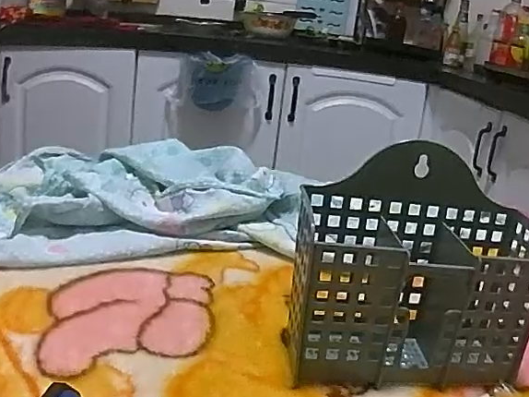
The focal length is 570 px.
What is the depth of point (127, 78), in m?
1.459
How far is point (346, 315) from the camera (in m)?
0.370
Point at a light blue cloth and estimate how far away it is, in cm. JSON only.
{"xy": [155, 198], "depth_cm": 61.8}
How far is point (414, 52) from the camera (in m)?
1.939
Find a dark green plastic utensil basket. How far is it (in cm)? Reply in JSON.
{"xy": [421, 281], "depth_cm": 37.8}
